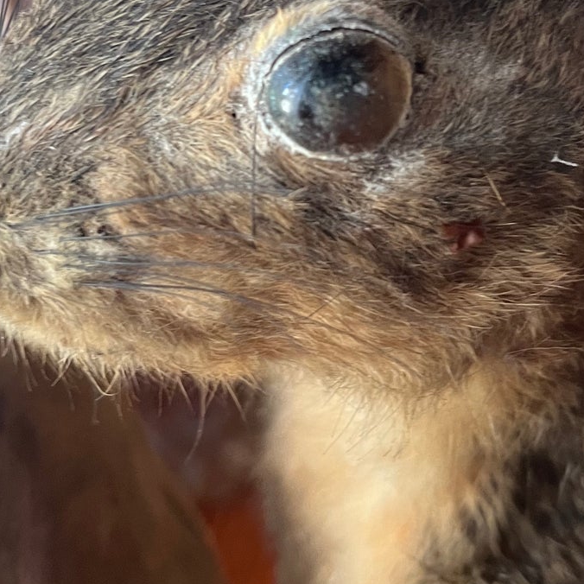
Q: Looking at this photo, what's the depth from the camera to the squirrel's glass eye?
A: 137mm
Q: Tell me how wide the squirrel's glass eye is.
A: 11mm
